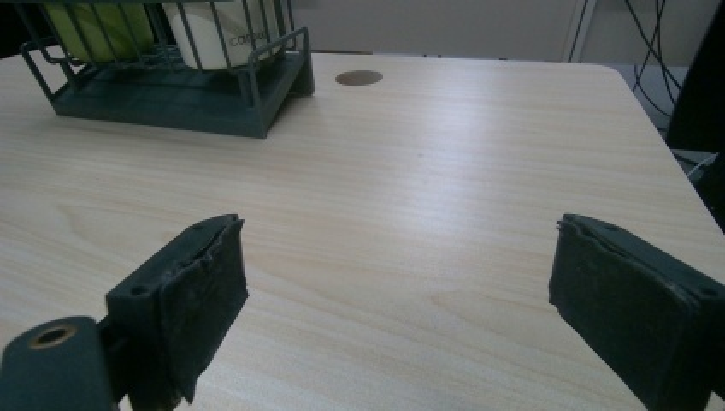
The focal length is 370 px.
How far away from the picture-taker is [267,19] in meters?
0.274

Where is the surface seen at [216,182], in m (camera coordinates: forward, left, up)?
(0.241, 0.094, 0.015)

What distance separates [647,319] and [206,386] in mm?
134

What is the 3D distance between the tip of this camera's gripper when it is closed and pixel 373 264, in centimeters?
6.8

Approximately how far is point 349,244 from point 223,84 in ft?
0.684

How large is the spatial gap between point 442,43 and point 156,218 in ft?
4.956

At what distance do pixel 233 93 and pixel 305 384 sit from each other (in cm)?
25.0

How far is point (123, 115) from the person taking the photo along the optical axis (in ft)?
1.054

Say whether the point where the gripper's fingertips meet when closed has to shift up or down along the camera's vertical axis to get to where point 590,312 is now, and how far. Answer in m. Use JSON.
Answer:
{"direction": "down", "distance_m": 0.017}

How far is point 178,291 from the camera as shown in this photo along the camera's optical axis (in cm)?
6.4

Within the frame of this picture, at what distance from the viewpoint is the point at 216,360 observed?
0.140 metres

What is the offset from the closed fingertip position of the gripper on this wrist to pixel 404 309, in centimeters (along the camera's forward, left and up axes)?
(4.3, -0.9, -3.7)

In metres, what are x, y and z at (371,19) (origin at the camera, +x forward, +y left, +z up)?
(1.527, -0.041, 0.765)

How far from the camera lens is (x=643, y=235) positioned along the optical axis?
0.182 m

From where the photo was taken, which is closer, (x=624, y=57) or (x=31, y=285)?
(x=31, y=285)

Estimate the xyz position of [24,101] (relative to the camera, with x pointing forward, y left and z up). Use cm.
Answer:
(38.2, 34.8, 10.7)

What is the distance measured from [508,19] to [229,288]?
1.563 meters

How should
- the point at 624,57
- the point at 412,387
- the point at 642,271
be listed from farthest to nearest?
the point at 624,57 → the point at 412,387 → the point at 642,271

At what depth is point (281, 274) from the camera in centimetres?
17.4

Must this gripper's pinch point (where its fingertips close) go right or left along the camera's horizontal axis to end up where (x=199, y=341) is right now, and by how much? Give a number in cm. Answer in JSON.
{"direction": "left", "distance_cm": 4.0}

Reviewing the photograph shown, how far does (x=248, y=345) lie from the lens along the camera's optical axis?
0.145 meters

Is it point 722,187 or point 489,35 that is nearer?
point 722,187

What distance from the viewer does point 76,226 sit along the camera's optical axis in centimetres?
21.1

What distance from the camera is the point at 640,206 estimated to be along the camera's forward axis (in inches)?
7.91

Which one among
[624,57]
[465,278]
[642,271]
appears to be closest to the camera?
[642,271]

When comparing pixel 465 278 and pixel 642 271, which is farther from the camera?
pixel 465 278
